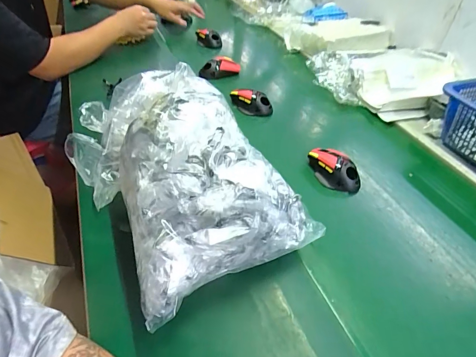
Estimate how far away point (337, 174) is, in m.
0.601
